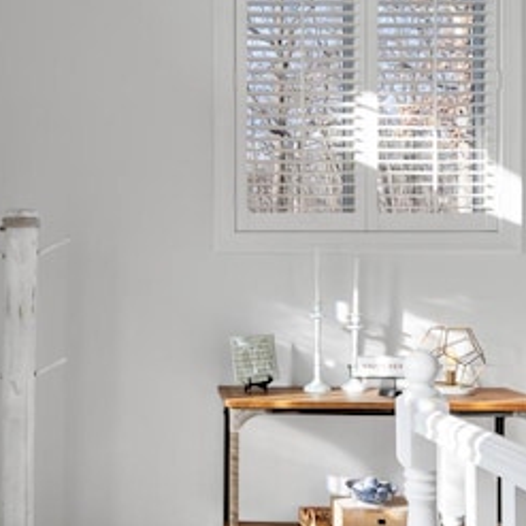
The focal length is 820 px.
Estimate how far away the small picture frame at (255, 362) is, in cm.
313.3
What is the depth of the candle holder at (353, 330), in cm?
320.9
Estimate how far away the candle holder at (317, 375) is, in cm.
317.9
